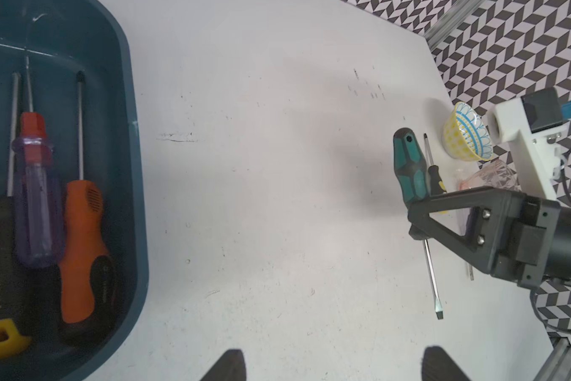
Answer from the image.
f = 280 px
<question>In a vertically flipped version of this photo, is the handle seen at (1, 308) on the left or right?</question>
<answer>Left</answer>
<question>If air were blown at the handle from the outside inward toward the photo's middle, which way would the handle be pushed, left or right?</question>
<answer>Right</answer>
